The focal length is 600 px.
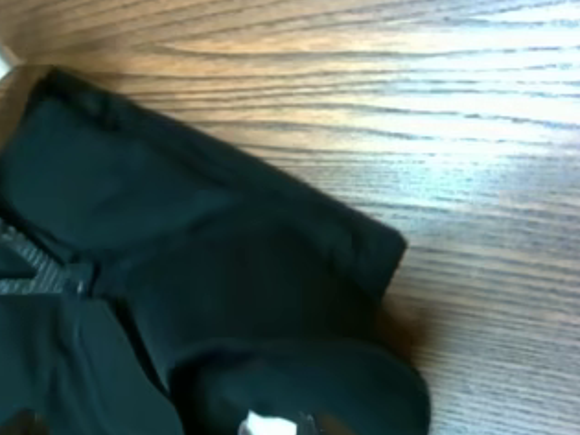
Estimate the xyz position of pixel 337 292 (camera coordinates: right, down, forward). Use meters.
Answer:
(0.019, 0.032, 0.261)

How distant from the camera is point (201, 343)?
261 millimetres

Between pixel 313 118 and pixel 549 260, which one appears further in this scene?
pixel 313 118

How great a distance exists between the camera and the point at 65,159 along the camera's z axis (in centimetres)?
29.2

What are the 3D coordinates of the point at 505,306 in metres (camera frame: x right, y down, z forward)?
(0.081, 0.035, 0.251)

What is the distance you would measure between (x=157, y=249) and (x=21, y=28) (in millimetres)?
153

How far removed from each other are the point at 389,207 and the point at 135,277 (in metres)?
0.13

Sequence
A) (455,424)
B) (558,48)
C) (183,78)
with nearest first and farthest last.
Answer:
(558,48)
(455,424)
(183,78)

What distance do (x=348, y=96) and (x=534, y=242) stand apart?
3.59 inches

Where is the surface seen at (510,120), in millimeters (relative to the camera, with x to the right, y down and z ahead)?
(81, -36, 245)

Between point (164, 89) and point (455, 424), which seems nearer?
point (455, 424)

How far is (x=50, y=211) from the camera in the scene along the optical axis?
0.940ft

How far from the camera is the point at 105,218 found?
288 mm

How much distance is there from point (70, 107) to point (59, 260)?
81 millimetres

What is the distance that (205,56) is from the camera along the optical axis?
0.28m

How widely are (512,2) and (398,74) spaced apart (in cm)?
4.6

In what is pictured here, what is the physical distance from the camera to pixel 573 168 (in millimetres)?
240

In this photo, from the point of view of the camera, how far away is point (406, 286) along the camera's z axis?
0.26m

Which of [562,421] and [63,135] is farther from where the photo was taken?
[63,135]

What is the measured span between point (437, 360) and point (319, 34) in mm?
145

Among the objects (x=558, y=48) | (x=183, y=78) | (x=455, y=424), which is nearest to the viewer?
(x=558, y=48)

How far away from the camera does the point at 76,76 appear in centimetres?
30.6

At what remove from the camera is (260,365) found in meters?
0.26
